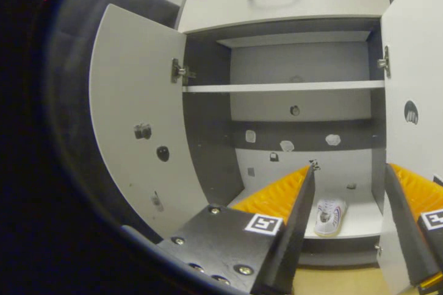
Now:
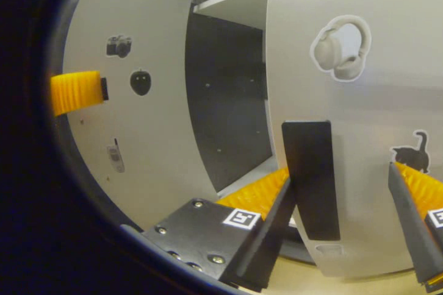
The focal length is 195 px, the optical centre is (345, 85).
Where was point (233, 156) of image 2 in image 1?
[221, 193]
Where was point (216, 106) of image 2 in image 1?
[206, 158]
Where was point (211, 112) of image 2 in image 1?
[204, 163]
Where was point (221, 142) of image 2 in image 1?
[212, 183]
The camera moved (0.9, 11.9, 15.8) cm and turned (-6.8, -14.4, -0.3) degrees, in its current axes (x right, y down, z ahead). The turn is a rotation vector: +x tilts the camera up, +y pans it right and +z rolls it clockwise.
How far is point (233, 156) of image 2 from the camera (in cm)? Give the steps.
Same point in image 1: (221, 193)
Lens distortion: too large to triangulate
Estimated depth ≈ 38.2 cm
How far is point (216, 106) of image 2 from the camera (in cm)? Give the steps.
Same point in image 1: (206, 158)
Lens distortion: too large to triangulate
Estimated depth ≈ 34.7 cm
